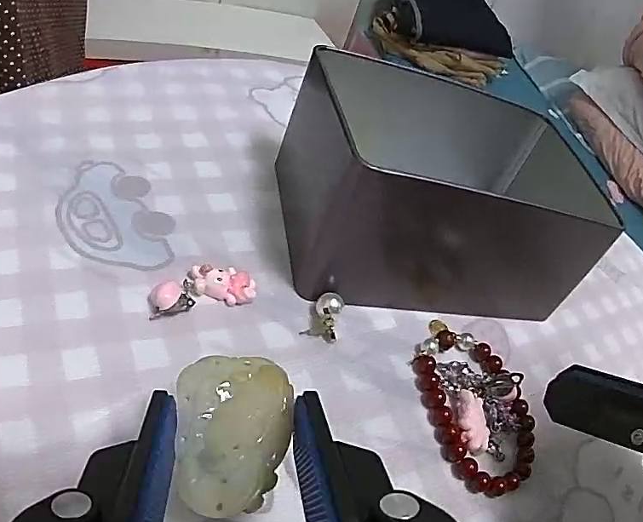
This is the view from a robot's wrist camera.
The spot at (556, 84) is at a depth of 1.403 meters.
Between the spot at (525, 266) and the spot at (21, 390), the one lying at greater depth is the spot at (525, 266).
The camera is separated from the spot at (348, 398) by 0.186 meters.
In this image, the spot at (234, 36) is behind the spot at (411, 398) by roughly 0.898 meters.
